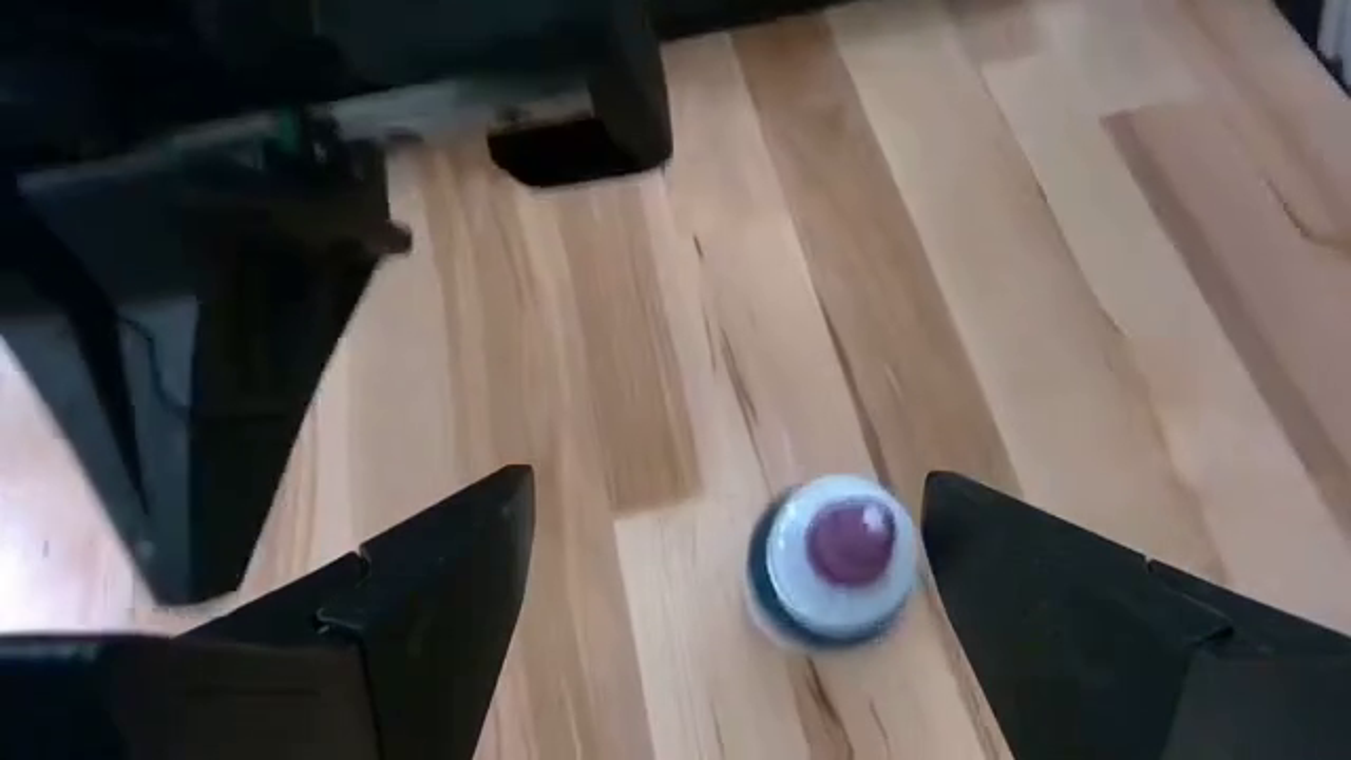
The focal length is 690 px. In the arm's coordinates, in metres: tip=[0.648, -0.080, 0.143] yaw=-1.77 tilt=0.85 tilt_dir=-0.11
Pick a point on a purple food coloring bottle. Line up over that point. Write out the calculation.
Purple food coloring bottle: at (839, 560)
Going straight down, the gripper lands at: (748, 562)
Gap right in the picture ≈ 0.015 m
Gap up in the picture ≈ -0.005 m
Picture right, in the arm's axes = (cos(yaw), sin(yaw)) = (cos(-1.77), sin(-1.77)) = (-0.198, -0.980)
Picture up, in the arm's axes = (-sin(yaw), cos(yaw)) = (0.980, -0.198)
Move = gap right · picture right + gap up · picture up = 0.015 · (-0.198, -0.980) + (-0.005) · (0.980, -0.198) = (-0.008, -0.014) m
New position = tip + move = (0.648, -0.080) + (-0.008, -0.014) = (0.640, -0.094) m
Length of the move = √((-0.008)² + (-0.014)²) = 0.016 m
Already lined up (within 0.02 m)? 0.016 < 0.02, so yes
